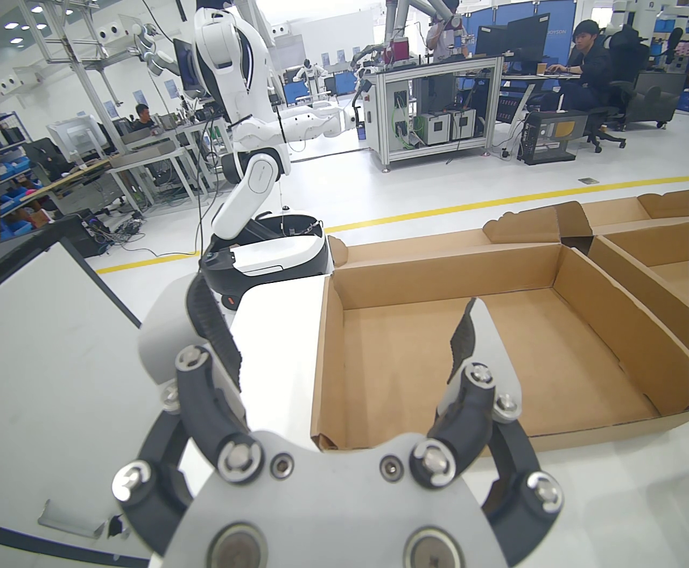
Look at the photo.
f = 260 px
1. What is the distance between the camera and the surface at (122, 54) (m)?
2.72 m
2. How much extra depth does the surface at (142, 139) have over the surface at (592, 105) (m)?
0.68 m
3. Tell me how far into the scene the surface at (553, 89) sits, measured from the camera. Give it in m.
2.61 m
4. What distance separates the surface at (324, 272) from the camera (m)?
1.45 m
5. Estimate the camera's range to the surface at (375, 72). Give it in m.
2.36 m
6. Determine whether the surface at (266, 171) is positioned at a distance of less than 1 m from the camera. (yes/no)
No
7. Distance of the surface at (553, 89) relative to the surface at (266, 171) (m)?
3.51 m
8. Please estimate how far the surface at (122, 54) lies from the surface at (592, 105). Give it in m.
5.25 m
